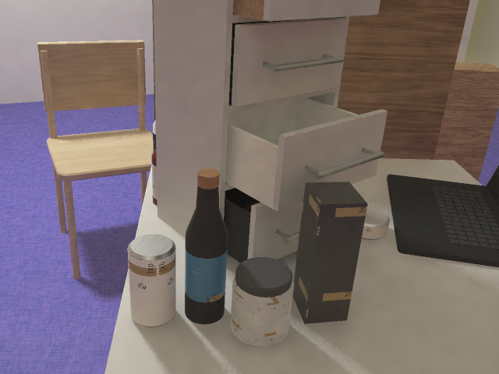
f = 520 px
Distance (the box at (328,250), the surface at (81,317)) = 1.394 m
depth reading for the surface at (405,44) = 1.419 m
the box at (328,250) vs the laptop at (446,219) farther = The laptop
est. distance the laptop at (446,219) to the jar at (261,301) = 0.564 m
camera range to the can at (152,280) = 0.709 m
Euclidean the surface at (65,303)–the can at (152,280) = 1.367 m
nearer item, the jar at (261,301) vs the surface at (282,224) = The jar at (261,301)
